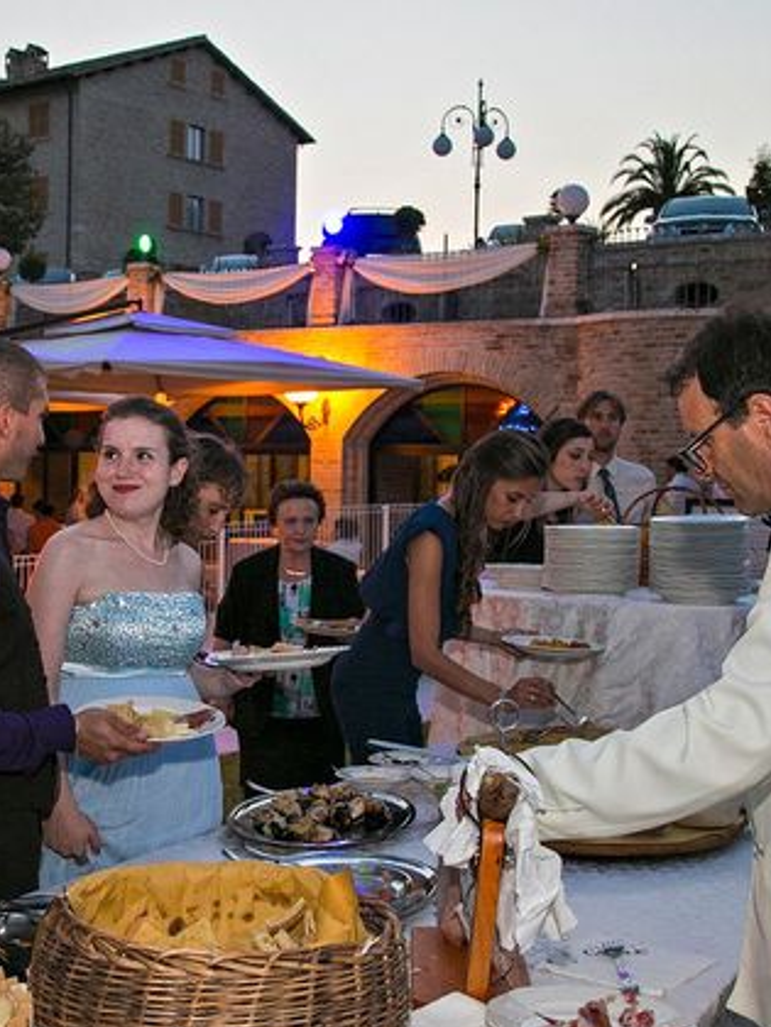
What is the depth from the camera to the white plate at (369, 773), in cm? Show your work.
Edge pixels: (337, 774), (410, 774)
Real size across the line of sight ≈ 17.2 cm
Apparent size = 410 - 337 = 73 px
Focal length ≈ 1430 px
Depth = focal length · real size / apparent size = 1430 · 17.2 / 73 = 336.9 cm
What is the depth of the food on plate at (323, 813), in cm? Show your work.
Edge pixels: (254, 816), (392, 815)
Real size across the line of sight ≈ 28.5 cm
Apparent size = √((392 - 254)² + (816 - 815)²) = 138 px
Depth = focal length · real size / apparent size = 1430 · 28.5 / 138 = 295.3 cm
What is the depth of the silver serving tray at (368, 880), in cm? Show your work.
Edge pixels: (258, 855), (411, 918)
Real size across the line of sight ≈ 30.5 cm
Apparent size = √((411 - 258)² + (918 - 855)²) = 165 px
Depth = focal length · real size / apparent size = 1430 · 30.5 / 165 = 264.3 cm
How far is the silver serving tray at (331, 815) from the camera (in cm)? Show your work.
Edge pixels: (226, 830), (414, 807)
Real size across the line of sight ≈ 39.2 cm
Apparent size = √((414 - 226)² + (830 - 807)²) = 189 px
Depth = focal length · real size / apparent size = 1430 · 39.2 / 189 = 296.6 cm
